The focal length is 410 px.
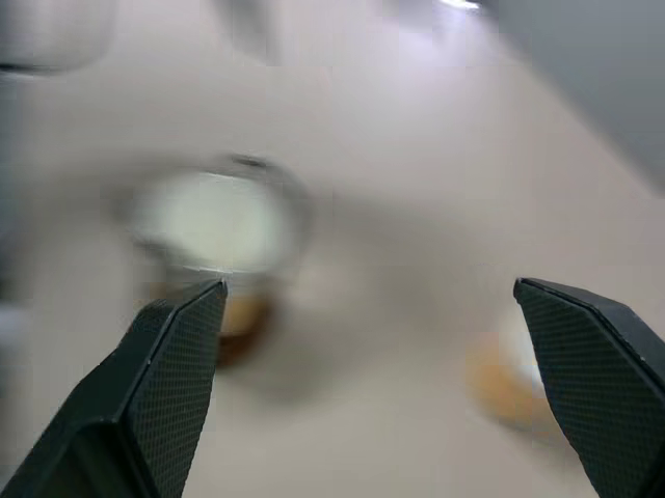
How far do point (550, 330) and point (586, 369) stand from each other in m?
0.014

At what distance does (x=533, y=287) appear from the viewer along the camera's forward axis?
96 mm

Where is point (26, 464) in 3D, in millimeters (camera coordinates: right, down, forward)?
(-40, 29, 54)

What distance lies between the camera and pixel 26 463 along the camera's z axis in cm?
5.4

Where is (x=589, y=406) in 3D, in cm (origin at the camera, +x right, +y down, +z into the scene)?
(4.8, 2.9, 7.5)

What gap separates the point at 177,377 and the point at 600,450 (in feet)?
0.249

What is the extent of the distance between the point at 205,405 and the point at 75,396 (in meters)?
0.031

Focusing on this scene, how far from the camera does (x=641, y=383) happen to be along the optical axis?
6.2 cm

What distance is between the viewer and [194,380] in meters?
0.081

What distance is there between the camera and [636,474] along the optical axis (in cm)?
6.4

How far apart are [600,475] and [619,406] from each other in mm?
15

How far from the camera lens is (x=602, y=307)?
0.248ft

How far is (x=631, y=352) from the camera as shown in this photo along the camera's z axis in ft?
0.213

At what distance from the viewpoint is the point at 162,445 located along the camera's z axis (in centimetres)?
6.5

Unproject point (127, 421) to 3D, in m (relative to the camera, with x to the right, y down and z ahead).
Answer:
(-0.028, 0.024, 0.057)

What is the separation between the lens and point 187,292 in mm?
90
